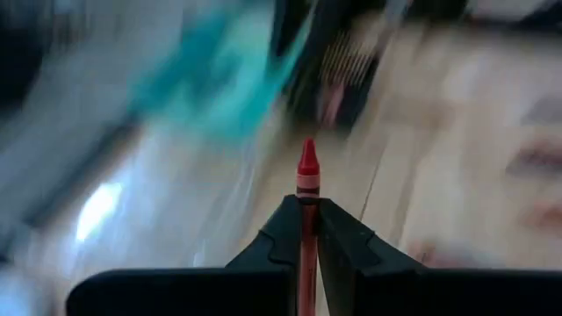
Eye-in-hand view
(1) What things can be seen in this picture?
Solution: A red crayon, black gripper fingers, a blurry teal object, some dark blurred items and a pale wood-like surface.
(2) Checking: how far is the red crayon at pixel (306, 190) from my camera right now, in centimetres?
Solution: 9.7cm
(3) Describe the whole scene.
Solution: A black gripper holds a red crayon upright, with its pointed tip facing up. The background is heavily blurred, showing a pale wood-like surface, a teal shape and some dark objects. A bright patch of reflected light shows on the left.
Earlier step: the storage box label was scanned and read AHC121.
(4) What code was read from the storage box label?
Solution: AHC121
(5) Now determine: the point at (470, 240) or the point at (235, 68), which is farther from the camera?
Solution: the point at (235, 68)
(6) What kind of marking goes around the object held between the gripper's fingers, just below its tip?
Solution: Dark bands around a paler wrapper
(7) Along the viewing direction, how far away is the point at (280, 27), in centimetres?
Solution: 20.6cm
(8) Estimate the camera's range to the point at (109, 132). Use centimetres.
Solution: 41.3cm
